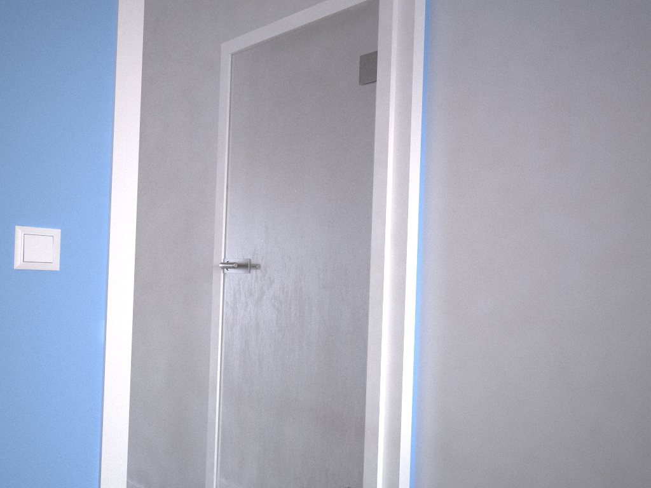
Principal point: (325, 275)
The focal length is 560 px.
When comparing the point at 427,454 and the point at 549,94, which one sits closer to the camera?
the point at 549,94

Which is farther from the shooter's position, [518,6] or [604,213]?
[518,6]

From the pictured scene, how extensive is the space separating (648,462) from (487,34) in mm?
1292

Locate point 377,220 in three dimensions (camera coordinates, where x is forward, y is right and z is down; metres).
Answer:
(1.88, 0.18, -0.18)

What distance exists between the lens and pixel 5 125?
1.02m

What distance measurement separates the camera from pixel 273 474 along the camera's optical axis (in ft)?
7.22

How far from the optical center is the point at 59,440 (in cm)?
109

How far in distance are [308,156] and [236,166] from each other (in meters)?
0.43

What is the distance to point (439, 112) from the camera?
1863mm

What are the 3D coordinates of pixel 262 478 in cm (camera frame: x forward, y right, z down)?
(224, -25, 81)

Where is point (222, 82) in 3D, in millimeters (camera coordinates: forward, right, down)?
(2471, -451, -846)

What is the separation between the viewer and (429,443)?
185cm

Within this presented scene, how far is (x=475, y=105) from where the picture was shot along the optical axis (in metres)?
1.76

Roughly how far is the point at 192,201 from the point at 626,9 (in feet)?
7.03

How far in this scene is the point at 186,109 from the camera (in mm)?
3045

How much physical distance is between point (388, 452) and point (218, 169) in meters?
1.40

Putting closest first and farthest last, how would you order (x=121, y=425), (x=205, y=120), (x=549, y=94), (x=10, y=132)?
1. (x=10, y=132)
2. (x=121, y=425)
3. (x=549, y=94)
4. (x=205, y=120)

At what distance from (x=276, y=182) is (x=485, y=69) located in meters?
0.89

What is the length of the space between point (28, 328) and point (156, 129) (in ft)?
8.08

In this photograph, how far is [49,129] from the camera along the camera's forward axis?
1.07 m

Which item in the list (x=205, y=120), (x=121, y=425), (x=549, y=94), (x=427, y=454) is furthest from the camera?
(x=205, y=120)

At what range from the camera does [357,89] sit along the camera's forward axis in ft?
6.46
